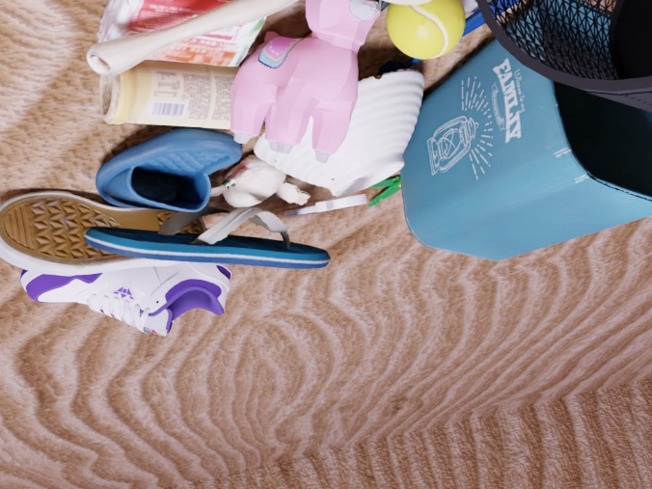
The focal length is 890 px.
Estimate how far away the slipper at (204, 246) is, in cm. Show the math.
Edge pixels: (85, 235), (327, 251)
Actual size across the view ≈ 25.1 cm
Size in pixels = √((327 - 85)² + (251 - 235)²) = 243 px
Depth = focal length × actual size / size in pixels = 890 × 25.1 / 243 = 91.9 cm
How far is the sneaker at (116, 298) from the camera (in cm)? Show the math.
Edge pixels: (25, 292), (229, 284)
Actual size across the view ≈ 24.1 cm
Size in pixels = √((229 - 25)² + (292 - 284)²) = 204 px
Depth = focal length × actual size / size in pixels = 890 × 24.1 / 204 = 105.1 cm
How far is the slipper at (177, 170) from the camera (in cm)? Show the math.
Edge pixels: (96, 187), (242, 148)
Actual size across the view ≈ 14.4 cm
Size in pixels = √((242 - 96)² + (187 - 148)²) = 151 px
Depth = focal length × actual size / size in pixels = 890 × 14.4 / 151 = 84.9 cm
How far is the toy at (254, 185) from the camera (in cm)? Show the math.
Edge pixels: (235, 166), (303, 205)
Actual size across the view ≈ 8.3 cm
Size in pixels = √((303 - 235)² + (205 - 166)²) = 78 px
Depth = focal length × actual size / size in pixels = 890 × 8.3 / 78 = 94.7 cm
